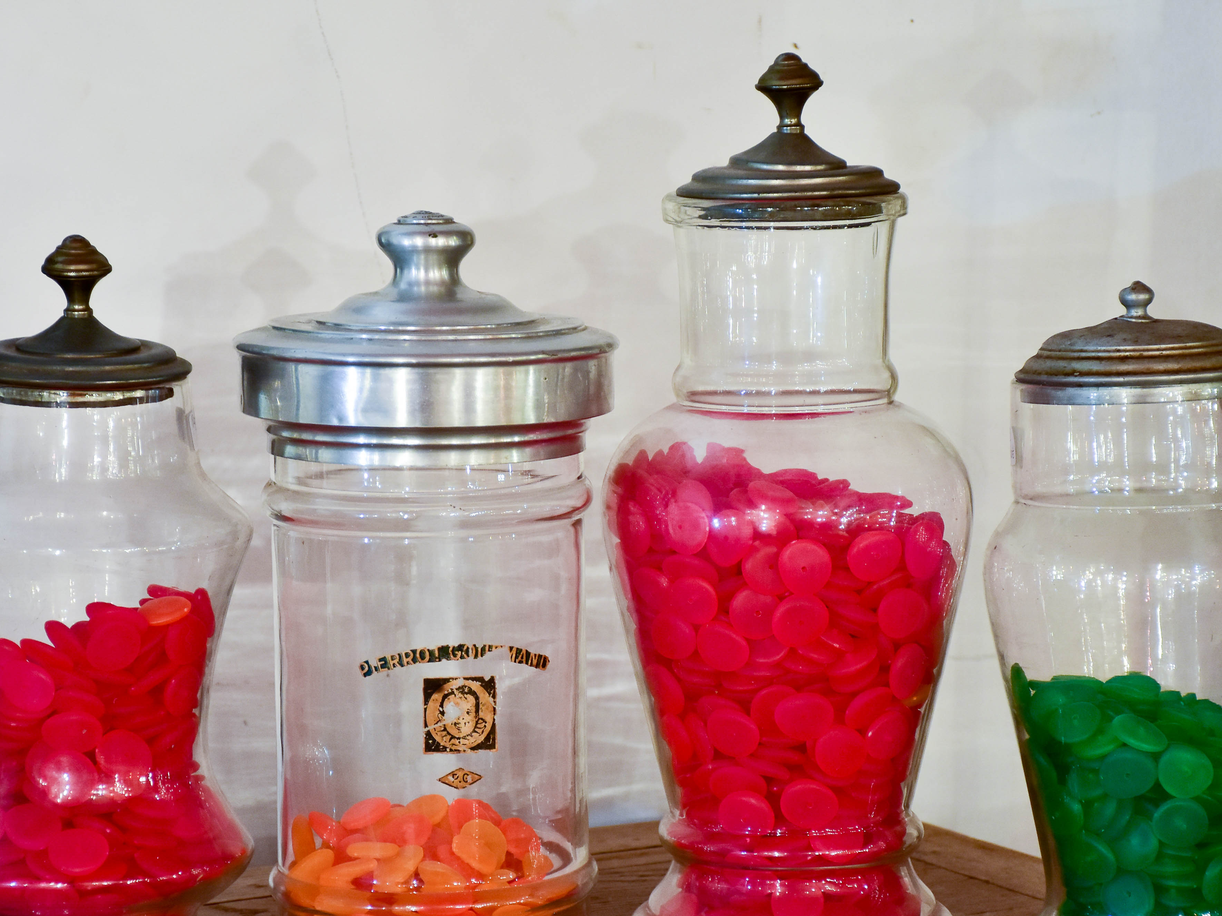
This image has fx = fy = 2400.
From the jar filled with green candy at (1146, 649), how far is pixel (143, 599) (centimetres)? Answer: 37.2
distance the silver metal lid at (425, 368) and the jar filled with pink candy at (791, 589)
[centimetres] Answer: 15.2
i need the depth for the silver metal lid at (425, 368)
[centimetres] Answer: 83.6
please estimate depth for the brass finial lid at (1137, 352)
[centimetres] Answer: 86.8
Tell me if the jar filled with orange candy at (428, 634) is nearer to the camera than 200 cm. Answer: yep
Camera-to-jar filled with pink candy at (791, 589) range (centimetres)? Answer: 85.9
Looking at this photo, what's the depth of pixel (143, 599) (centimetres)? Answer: 87.6
